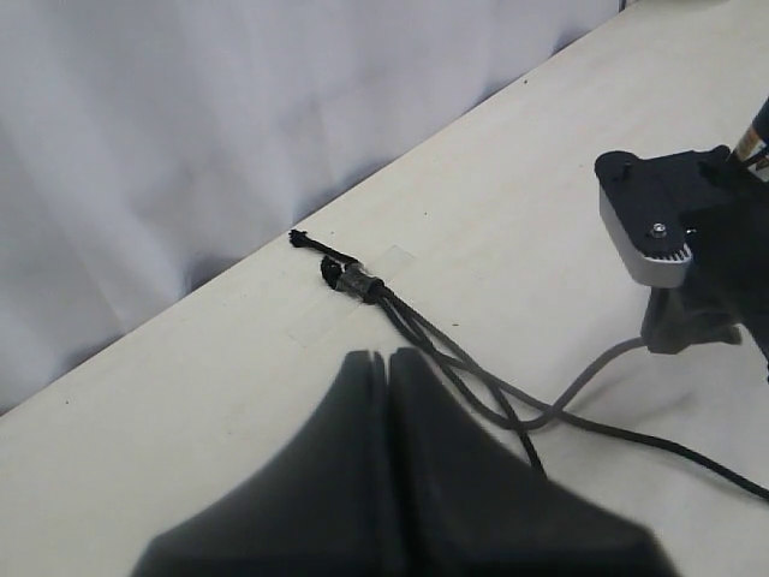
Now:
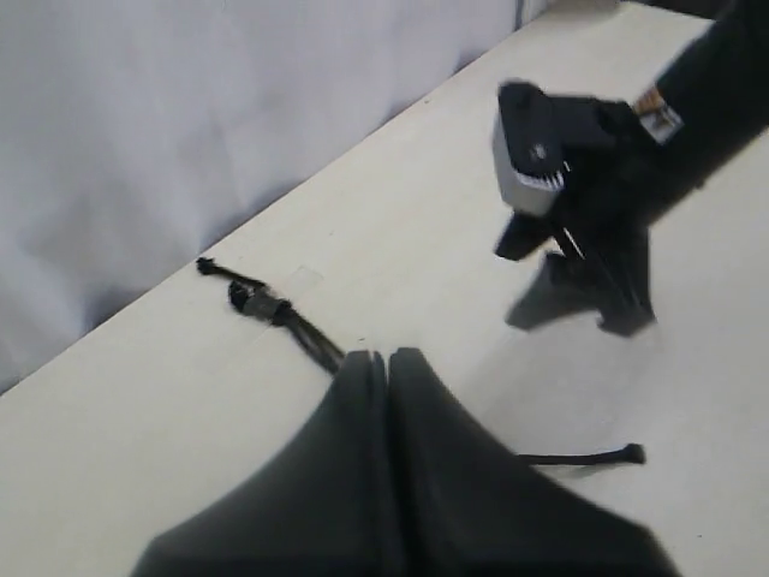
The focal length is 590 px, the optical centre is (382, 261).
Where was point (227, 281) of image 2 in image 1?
[319, 255]
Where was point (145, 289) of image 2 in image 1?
[240, 257]
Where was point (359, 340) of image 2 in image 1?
[454, 325]
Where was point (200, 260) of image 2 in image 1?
[292, 232]
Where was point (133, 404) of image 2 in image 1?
[228, 370]
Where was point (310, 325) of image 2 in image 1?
[403, 305]
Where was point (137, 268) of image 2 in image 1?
[234, 236]
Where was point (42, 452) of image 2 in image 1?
[141, 410]
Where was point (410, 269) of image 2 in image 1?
[507, 255]
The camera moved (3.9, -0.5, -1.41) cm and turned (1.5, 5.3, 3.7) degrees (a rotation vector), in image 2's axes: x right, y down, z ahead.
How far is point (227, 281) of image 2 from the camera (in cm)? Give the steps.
Same point in image 1: (319, 255)
Lens distortion: small
With the camera's turn undone = (319, 255) rotated by (-1.5, -5.3, -3.7) degrees = (263, 276)
Parallax in x = 263 - 227 = 36 px
Pixels from centre = 263 - 382 = -119 px
Depth = (focal length · move right - pixels from centre · move ahead) / parallax = (590 · 3.9 - (-119) · (-1.41)) / 36 = (2301 - 167.79) / 36 = 2133.21 / 36 = 59.3 cm
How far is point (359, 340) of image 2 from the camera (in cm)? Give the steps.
Same point in image 1: (454, 325)
Lens distortion: small
With the camera's turn undone = (454, 325) rotated by (-1.5, -5.3, -3.7) degrees = (404, 337)
Parallax in x = 404 - 359 = 45 px
Pixels from centre = 404 - 382 = 22 px
Depth = (focal length · move right - pixels from centre · move ahead) / parallax = (590 · 3.9 - 22 · (-1.41)) / 45 = (2301 - (-31.02)) / 45 = 2332.02 / 45 = 51.8 cm
